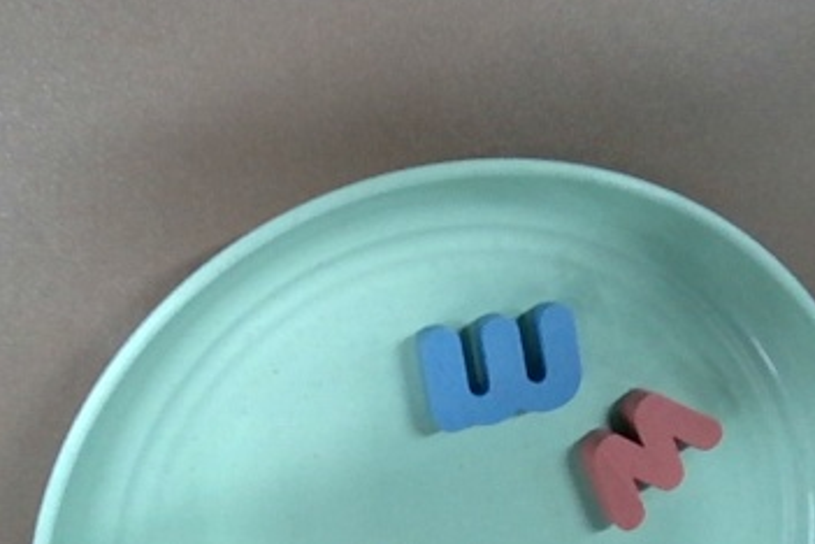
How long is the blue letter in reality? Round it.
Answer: 4 cm
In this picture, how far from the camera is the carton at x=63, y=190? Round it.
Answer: I don't see a carton.
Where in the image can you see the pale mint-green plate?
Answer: x=163, y=487
